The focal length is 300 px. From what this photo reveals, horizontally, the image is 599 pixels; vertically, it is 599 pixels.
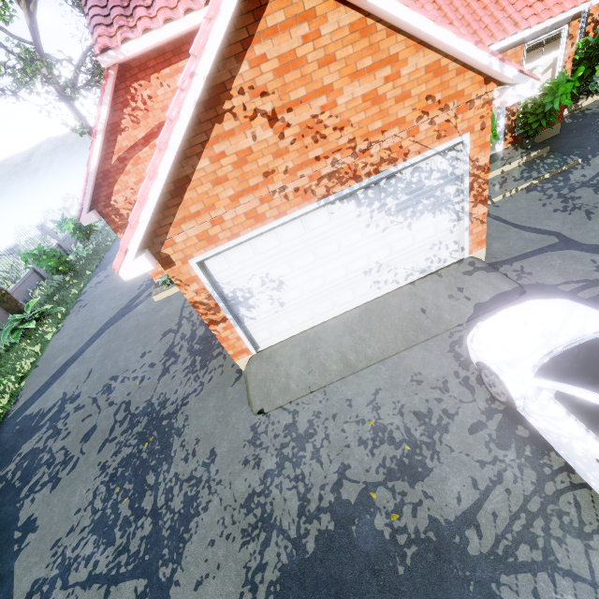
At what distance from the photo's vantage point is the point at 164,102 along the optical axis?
853 cm

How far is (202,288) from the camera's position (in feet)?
17.7

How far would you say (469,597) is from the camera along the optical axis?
3.19m

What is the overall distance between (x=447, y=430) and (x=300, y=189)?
433 centimetres

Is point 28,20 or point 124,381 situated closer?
point 124,381

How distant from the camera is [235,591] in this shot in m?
3.89

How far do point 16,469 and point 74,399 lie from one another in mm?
1775

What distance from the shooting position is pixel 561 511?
343cm

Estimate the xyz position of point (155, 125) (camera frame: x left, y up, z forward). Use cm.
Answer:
(421, 509, 878)

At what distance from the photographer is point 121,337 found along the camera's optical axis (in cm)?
975

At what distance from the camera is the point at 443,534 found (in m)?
3.62

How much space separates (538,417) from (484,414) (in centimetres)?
82

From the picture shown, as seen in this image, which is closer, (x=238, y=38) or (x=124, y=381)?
(x=238, y=38)

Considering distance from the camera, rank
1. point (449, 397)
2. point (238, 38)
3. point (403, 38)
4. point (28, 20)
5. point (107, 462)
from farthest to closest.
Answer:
point (28, 20) > point (107, 462) > point (449, 397) > point (403, 38) > point (238, 38)

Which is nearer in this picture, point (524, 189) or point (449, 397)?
point (449, 397)

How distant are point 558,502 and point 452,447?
1.17m

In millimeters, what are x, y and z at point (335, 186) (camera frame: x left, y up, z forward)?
(-598, 1871, 4969)

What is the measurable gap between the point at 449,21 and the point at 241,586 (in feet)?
41.7

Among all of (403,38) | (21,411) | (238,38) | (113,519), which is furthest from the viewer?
(21,411)

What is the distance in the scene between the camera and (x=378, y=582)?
138 inches

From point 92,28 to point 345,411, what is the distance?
10.9 metres

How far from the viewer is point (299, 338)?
6473mm

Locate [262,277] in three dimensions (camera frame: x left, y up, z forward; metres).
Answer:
(0.70, 0.42, 5.70)
